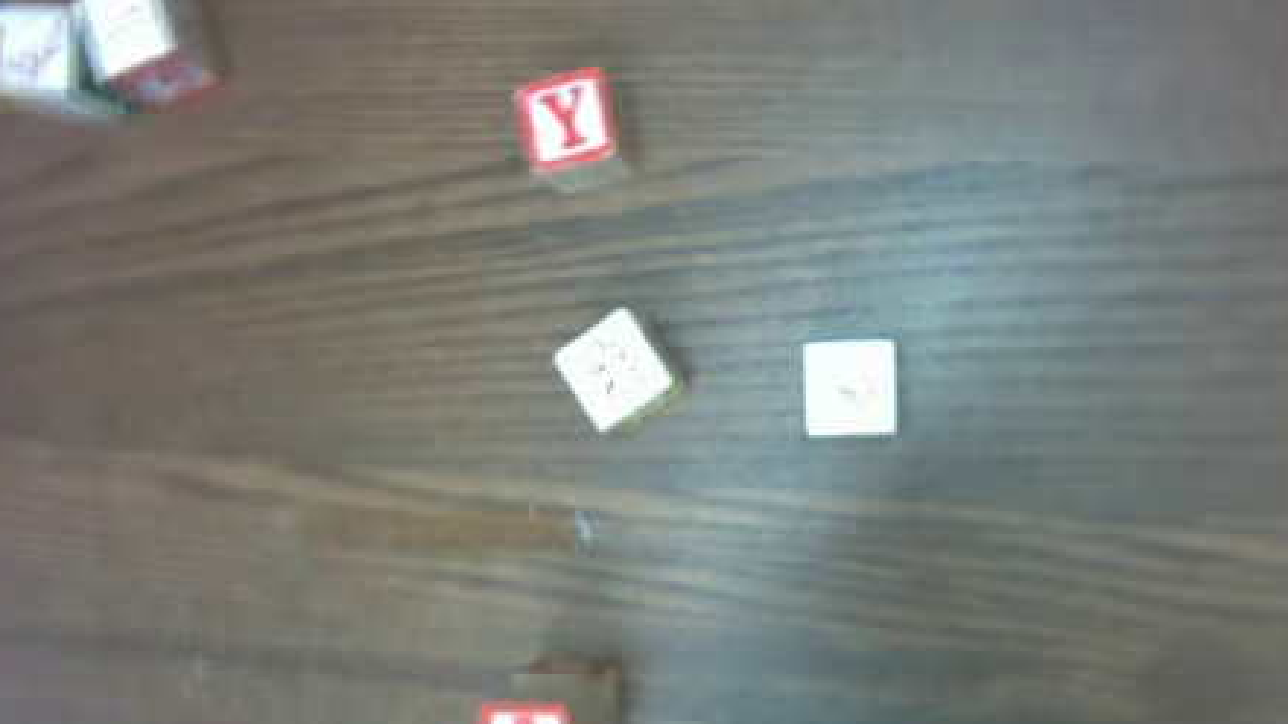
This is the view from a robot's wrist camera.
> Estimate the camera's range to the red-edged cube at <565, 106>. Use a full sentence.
The red-edged cube at <565, 106> lies at roughly 31.3 cm from the camera.
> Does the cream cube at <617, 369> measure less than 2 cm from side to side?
no
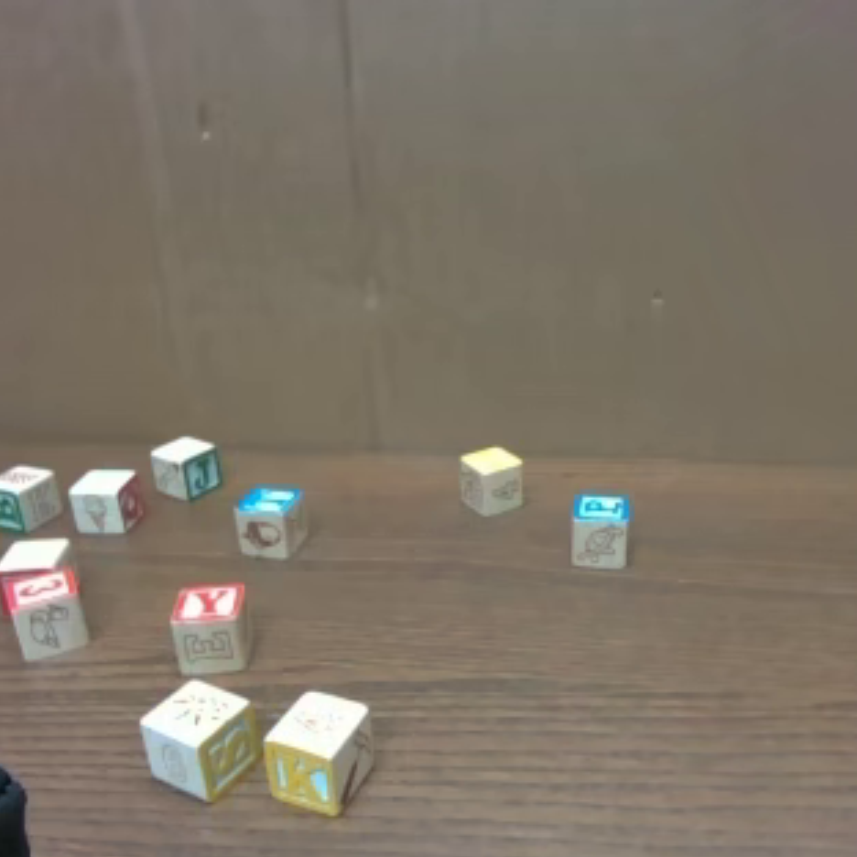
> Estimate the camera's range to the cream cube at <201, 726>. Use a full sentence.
The cream cube at <201, 726> lies at roughly 33.5 cm from the camera.
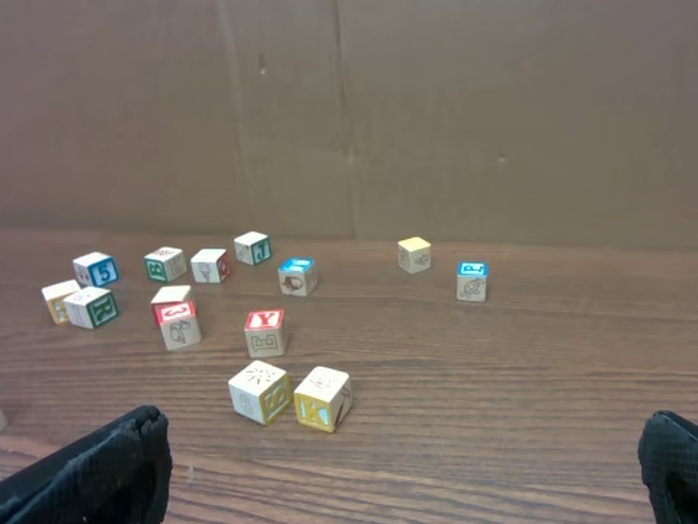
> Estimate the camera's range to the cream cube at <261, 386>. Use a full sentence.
The cream cube at <261, 386> lies at roughly 33.4 cm from the camera.
